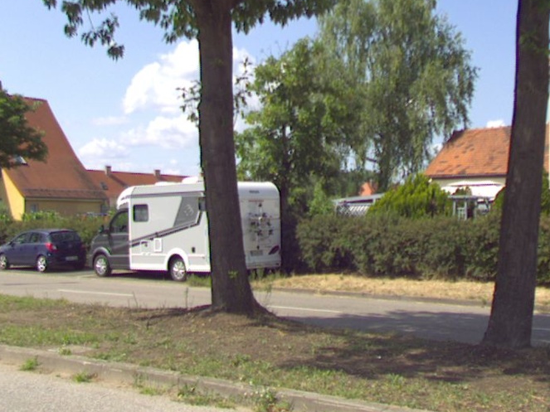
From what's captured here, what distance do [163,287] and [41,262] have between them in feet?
24.9

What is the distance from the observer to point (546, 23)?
25.2 feet

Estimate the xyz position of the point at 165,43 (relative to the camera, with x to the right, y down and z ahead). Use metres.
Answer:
(-1.50, -2.16, 11.28)

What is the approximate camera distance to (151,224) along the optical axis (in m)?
24.5

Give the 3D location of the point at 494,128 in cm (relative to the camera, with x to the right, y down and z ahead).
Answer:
(885, -303, 3362)

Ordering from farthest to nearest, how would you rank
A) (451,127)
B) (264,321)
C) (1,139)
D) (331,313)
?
(1,139) → (451,127) → (331,313) → (264,321)

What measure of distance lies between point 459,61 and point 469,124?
289 cm

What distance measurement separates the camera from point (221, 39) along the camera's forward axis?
34.1 feet

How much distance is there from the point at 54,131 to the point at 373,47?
3498cm

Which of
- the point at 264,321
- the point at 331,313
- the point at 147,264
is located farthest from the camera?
the point at 147,264

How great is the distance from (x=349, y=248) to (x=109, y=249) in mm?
7939

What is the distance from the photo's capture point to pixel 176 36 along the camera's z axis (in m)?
11.6

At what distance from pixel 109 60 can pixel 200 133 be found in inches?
96.3

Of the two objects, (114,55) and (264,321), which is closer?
(264,321)

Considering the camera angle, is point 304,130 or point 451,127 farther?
point 451,127

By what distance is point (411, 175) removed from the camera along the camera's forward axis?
1405 inches

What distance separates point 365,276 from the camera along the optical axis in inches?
885

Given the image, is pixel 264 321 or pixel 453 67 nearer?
pixel 264 321

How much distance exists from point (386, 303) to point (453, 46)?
21.0m

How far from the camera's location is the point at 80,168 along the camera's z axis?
6144cm

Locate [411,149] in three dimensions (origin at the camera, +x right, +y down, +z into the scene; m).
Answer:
(5.93, -2.40, 36.28)

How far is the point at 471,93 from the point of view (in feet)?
122

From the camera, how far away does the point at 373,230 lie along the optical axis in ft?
72.7
